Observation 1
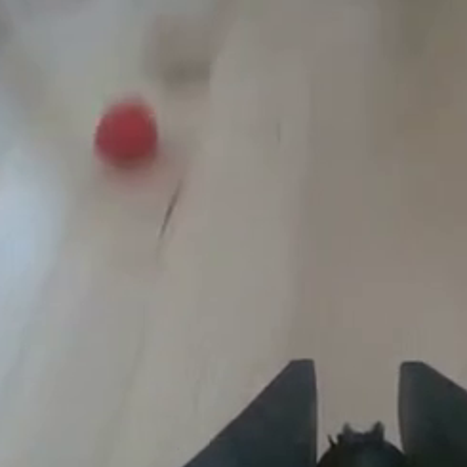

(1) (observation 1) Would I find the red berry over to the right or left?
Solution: Left
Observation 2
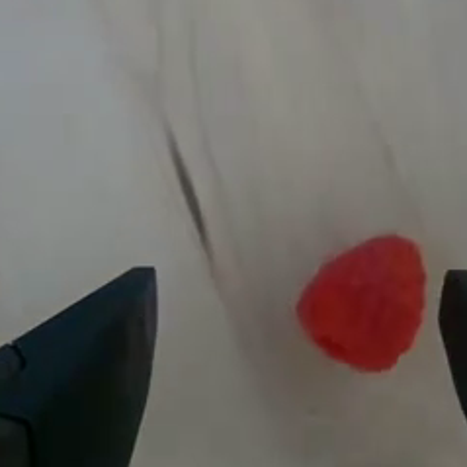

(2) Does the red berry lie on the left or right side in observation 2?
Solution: Right
